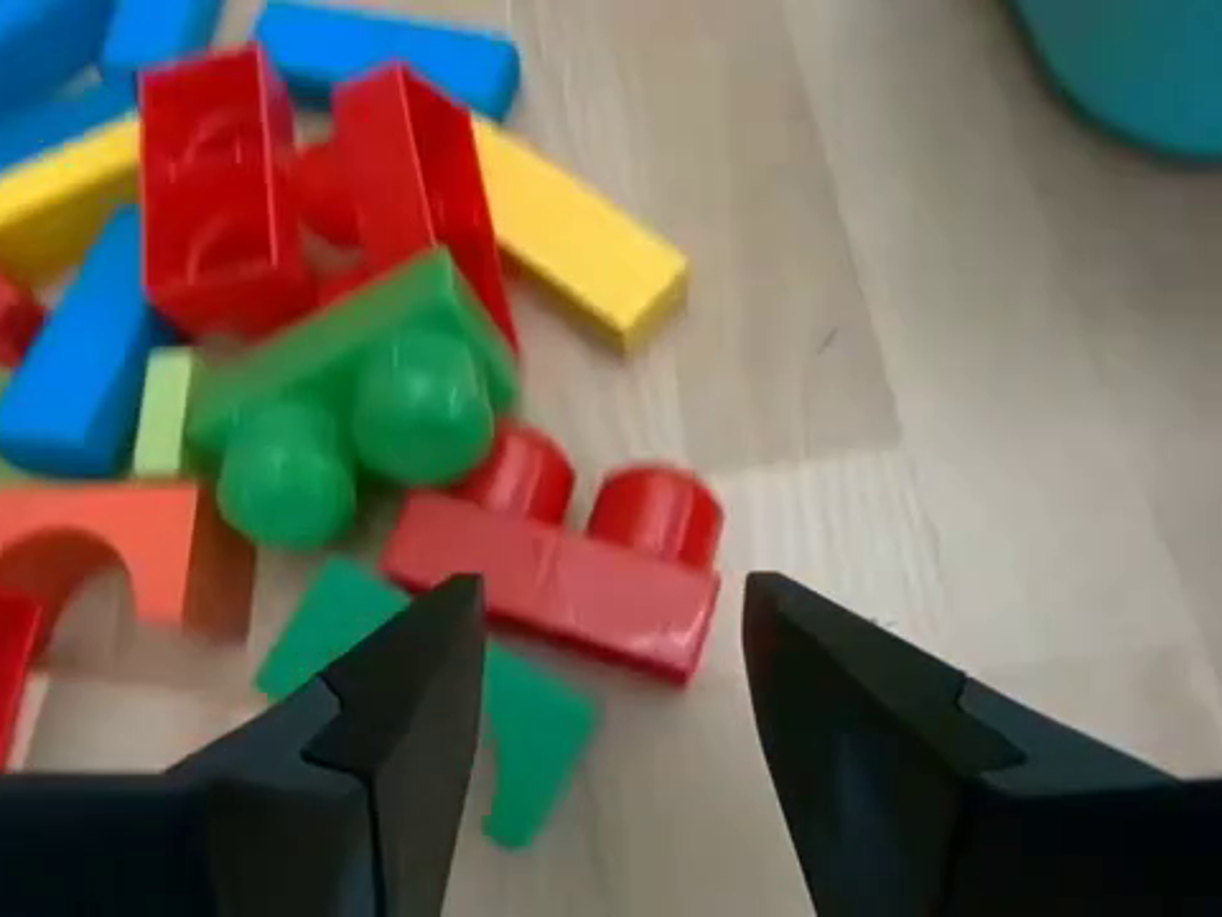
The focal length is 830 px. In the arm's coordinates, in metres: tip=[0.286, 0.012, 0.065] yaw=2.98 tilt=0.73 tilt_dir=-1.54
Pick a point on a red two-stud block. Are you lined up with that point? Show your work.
Red two-stud block: pixel (558, 554)
Where the gripper would land, going straight down: (634, 646)
Offset right in the image ~ -0.013 m
Offset up in the image ~ 0.018 m
Image right, in the arm's axes = (cos(yaw), sin(yaw)) = (cos(2.98), sin(2.98)) = (-0.987, 0.161)
Image up, in the arm's axes = (-sin(yaw), cos(yaw)) = (-0.161, -0.987)
Move = offset right * image right + offset up * image up = -0.013 * (-0.987, 0.161) + 0.018 * (-0.161, -0.987) = (0.010, -0.020) m
Goal = tip + move = (0.286, 0.012) + (0.010, -0.020) = (0.296, -0.008) m
Length of the move = sqrt(0.010**2 + (-0.020)**2) = 0.022 m
Lined up (within 0.02 m)? 0.022 >= 0.02, so no
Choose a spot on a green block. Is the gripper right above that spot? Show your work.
Green block: pixel (352, 406)
Where the gripper would land, going straight down: (634, 646)
Offset right in the image ~ -0.053 m
Offset up in the image ~ 0.048 m
Image right, in the arm's axes = (cos(yaw), sin(yaw)) = (cos(2.98), sin(2.98)) = (-0.987, 0.161)
Image up, in the arm's axes = (-sin(yaw), cos(yaw)) = (-0.161, -0.987)
Move = offset right * image right + offset up * image up = -0.053 * (-0.987, 0.161) + 0.048 * (-0.161, -0.987) = (0.045, -0.056) m
Goal = tip + move = (0.286, 0.012) + (0.045, -0.056) = (0.331, -0.044) m
Length of the move = sqrt(0.045**2 + (-0.056)**2) = 0.072 m
Lined up (within 0.02 m)? 0.072 >= 0.02, so no
